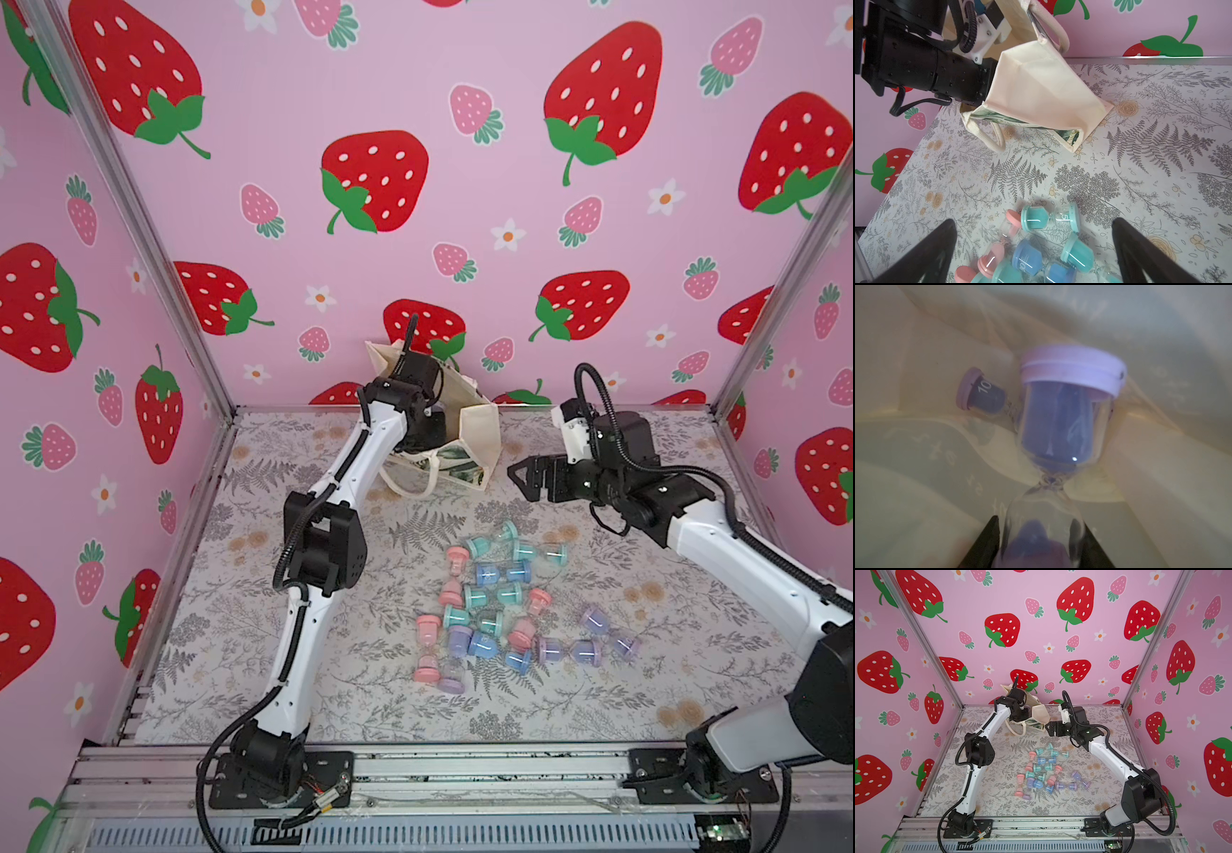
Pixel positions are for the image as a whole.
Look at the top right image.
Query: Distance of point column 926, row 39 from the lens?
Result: I'd estimate 6.0 inches.
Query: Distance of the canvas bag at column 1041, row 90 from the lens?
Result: I'd estimate 8.5 inches.
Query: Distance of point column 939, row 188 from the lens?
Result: I'd estimate 17.5 inches.
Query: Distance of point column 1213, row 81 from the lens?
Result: I'd estimate 12.3 inches.
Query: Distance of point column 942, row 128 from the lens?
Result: I'd estimate 21.9 inches.
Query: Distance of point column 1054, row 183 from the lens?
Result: I'd estimate 13.4 inches.
